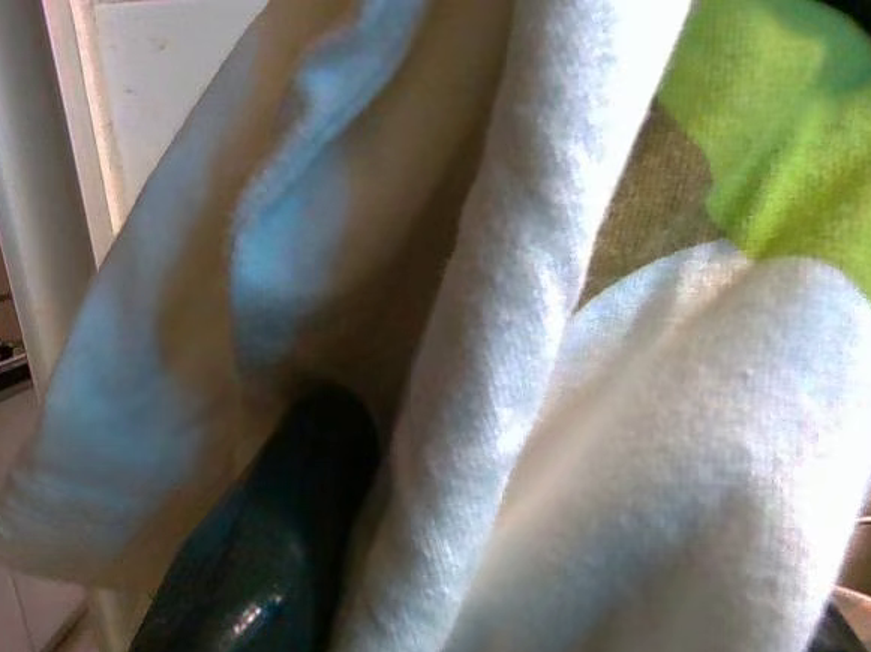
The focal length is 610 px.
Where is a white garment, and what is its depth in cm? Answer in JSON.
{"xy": [675, 420], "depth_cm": 5.9}
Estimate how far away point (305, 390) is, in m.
0.084
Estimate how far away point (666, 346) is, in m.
0.064
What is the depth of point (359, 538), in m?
0.064
